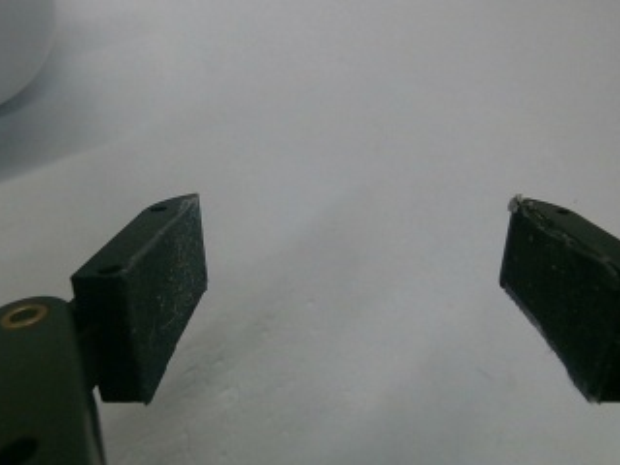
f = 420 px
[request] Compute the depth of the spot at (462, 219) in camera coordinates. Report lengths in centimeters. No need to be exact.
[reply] 19 centimeters.
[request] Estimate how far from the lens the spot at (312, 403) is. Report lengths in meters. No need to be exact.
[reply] 0.14 meters.
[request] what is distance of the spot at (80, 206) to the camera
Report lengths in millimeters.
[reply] 152 millimeters.
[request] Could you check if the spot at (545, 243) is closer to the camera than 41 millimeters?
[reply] No.
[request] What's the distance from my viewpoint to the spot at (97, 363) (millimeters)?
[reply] 75 millimeters.
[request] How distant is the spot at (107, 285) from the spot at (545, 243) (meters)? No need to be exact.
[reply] 0.09 meters.
